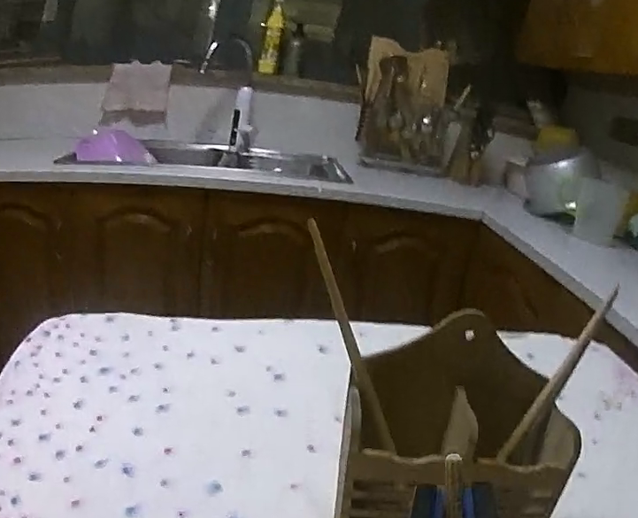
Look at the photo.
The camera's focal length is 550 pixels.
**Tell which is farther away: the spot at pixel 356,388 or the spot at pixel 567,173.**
The spot at pixel 567,173.

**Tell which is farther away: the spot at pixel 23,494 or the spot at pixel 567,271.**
The spot at pixel 567,271.

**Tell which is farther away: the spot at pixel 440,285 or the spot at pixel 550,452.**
The spot at pixel 440,285.

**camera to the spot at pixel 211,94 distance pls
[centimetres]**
~175.7 cm.

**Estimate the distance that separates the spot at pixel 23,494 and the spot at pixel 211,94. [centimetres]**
~157.5 cm.

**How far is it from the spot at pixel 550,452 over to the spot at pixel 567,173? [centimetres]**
~121.9 cm.

